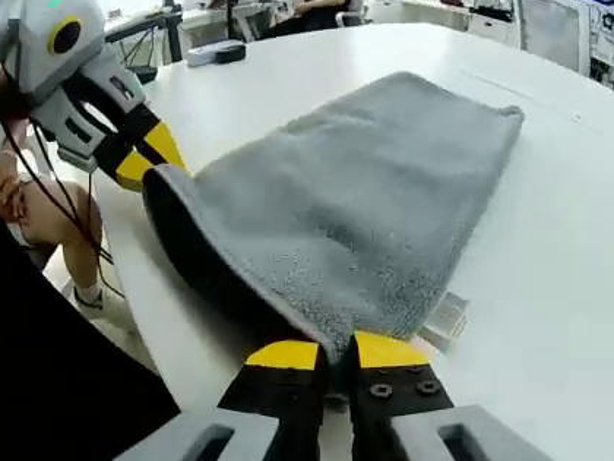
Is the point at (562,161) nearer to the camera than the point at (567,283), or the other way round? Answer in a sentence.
Checking the point at (567,283) against the point at (562,161), the one with less depth is the point at (567,283).
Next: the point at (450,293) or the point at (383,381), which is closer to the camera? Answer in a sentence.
Looking at the point at (450,293) and the point at (383,381), the camera sits closer to the point at (383,381).
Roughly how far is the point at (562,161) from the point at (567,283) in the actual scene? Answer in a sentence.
Measured in 3D, the distance from the point at (562,161) to the point at (567,283) is 177 mm.
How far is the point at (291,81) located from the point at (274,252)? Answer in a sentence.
distance from the point at (291,81) to the point at (274,252) is roughly 332 mm
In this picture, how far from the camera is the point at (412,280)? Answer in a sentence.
Measured from the camera, the point at (412,280) is 139 mm away.
